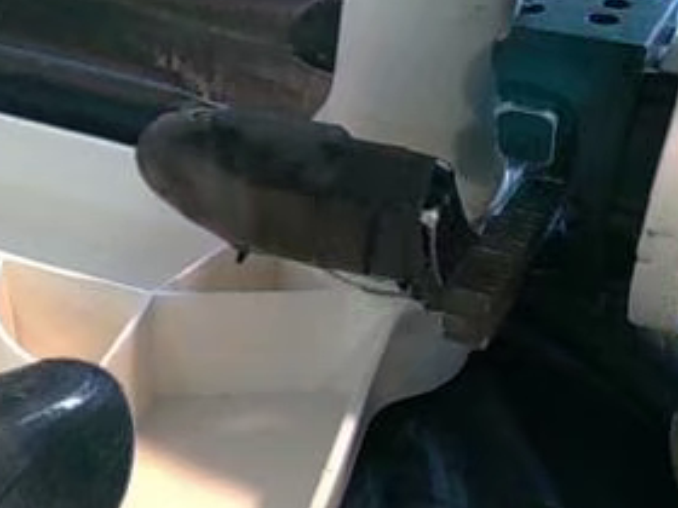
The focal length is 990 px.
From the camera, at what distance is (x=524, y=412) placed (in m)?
0.227

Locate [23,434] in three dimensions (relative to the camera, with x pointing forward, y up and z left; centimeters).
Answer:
(7.8, -1.4, 2.5)

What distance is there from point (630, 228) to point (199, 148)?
0.081 meters

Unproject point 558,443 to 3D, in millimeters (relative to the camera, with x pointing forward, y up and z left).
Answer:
(221, -43, -49)

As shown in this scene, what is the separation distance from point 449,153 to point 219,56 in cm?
15.5

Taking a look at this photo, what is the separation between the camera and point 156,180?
7.69 inches

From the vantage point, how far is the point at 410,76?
198 mm

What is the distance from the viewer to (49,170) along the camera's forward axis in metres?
0.241

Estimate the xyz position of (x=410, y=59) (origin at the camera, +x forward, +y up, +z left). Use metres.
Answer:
(0.196, 0.038, -0.014)

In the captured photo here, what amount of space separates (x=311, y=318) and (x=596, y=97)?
2.80 inches

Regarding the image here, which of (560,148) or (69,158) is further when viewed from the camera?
(69,158)

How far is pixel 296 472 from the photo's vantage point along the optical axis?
0.196 meters

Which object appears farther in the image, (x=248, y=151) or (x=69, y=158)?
(x=69, y=158)

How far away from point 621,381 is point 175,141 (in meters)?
0.117

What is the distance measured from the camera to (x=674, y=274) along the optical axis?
0.168 m

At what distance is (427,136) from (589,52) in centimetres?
3.8

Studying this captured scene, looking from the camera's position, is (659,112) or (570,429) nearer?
(659,112)

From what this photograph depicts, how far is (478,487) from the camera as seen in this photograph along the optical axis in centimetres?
20.9

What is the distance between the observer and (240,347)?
0.676 ft

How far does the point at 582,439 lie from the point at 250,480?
0.256ft

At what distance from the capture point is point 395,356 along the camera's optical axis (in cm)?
21.6
